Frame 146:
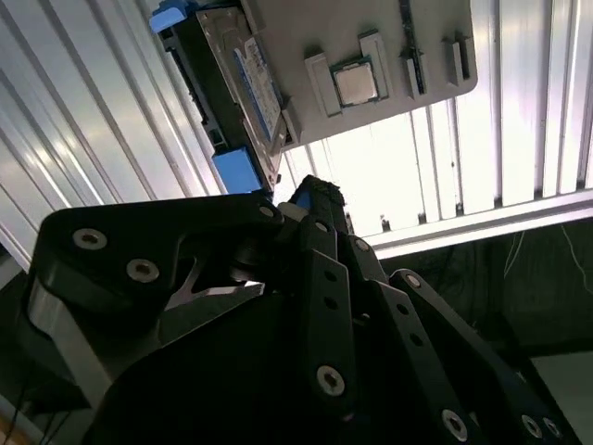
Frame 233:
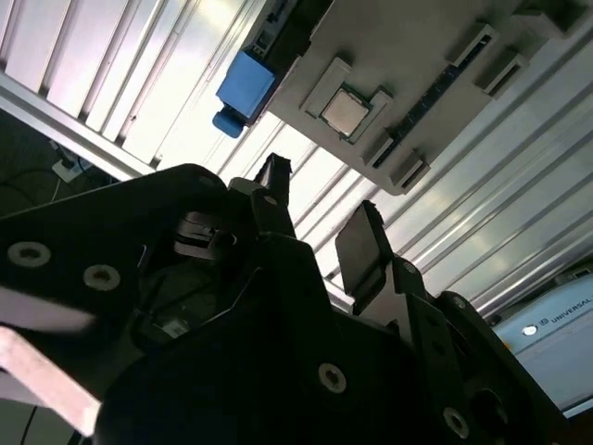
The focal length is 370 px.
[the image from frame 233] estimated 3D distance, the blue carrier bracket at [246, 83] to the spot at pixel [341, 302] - 13.7 inches
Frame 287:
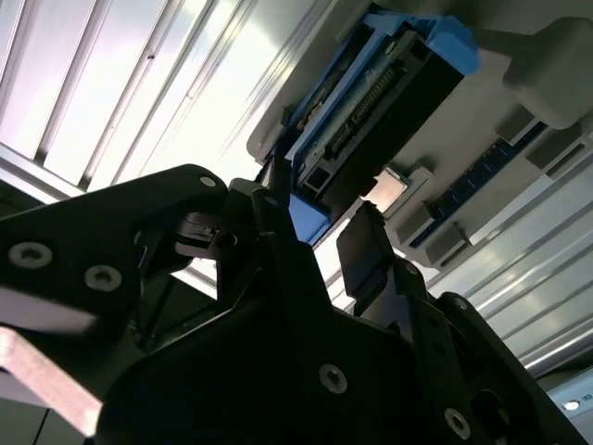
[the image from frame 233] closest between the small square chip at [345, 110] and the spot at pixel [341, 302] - the small square chip at [345, 110]
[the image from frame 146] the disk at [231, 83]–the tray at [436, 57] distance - 8.0 inches
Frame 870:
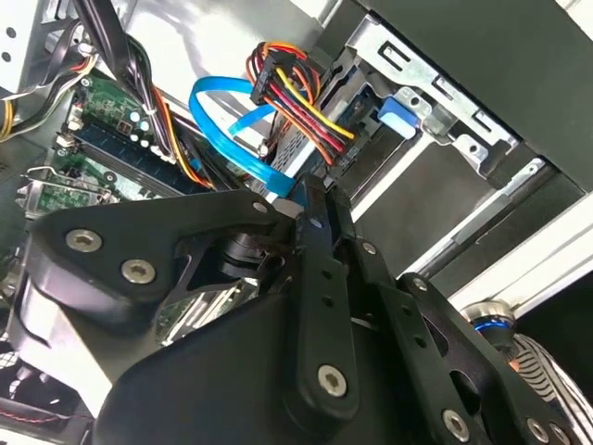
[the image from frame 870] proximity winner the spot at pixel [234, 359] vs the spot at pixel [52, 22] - the spot at pixel [234, 359]
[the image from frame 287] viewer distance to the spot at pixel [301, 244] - 3.9 inches
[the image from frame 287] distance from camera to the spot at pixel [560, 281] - 14.0 inches
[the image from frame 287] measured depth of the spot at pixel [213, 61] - 10.5 inches
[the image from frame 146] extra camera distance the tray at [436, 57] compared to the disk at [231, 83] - 4.6 inches
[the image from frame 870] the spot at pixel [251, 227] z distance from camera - 4.3 inches
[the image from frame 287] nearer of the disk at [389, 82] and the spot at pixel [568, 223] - the disk at [389, 82]
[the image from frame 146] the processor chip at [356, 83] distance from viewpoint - 12.4 inches
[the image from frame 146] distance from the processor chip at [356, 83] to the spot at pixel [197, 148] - 6.6 inches
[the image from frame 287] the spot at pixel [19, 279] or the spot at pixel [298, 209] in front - the spot at pixel [19, 279]
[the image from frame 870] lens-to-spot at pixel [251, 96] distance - 6.3 inches
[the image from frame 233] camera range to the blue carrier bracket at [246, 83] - 7.2 inches
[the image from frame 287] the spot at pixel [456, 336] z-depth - 4.3 inches
